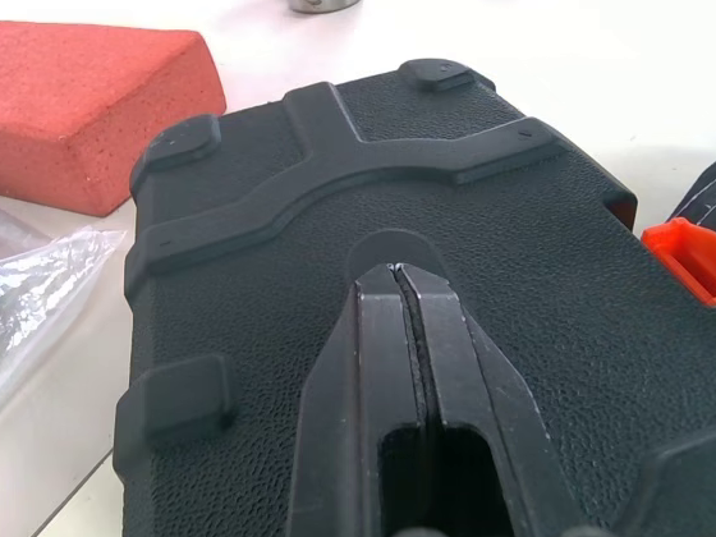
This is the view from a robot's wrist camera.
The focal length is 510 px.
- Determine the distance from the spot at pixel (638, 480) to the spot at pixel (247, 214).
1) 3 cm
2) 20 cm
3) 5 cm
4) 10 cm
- 4
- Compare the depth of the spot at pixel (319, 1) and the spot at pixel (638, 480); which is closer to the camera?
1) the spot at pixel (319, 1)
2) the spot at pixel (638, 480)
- 2
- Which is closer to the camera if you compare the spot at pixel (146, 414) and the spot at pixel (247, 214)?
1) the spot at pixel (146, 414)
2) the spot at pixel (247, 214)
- 1
